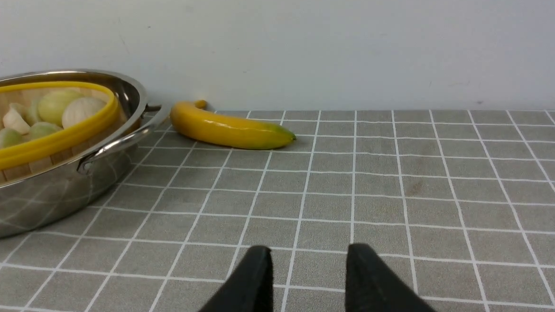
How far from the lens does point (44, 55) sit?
1.972 ft

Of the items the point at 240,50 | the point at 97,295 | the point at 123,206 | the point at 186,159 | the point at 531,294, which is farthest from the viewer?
the point at 240,50

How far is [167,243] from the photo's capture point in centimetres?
37.3

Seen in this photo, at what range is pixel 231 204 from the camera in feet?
1.37

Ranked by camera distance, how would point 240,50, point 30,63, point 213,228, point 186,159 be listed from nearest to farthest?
point 213,228 < point 186,159 < point 240,50 < point 30,63

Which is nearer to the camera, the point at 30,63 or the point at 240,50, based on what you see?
the point at 240,50

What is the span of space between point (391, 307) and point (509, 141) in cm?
47.4

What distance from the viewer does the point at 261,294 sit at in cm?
9.1

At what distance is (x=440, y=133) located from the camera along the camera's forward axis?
51.5cm

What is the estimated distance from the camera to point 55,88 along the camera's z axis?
507mm

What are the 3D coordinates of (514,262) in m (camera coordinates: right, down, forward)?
(0.181, 0.081, 0.322)

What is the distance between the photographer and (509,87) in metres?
0.53

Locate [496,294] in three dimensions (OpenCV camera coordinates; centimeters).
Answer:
(15.5, 9.8, 29.8)

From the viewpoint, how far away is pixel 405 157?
1.549 feet

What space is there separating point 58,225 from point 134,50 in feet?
0.88

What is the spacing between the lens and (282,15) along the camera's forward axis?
0.52m

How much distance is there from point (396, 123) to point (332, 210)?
0.653 ft

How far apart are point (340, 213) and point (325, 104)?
22.5cm

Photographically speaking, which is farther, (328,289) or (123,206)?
(123,206)

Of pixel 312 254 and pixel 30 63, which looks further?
pixel 30 63

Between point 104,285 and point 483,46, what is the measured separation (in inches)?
18.77

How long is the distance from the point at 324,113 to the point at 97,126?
0.29 metres

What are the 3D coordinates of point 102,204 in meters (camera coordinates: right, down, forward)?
(-0.171, 0.047, 0.429)
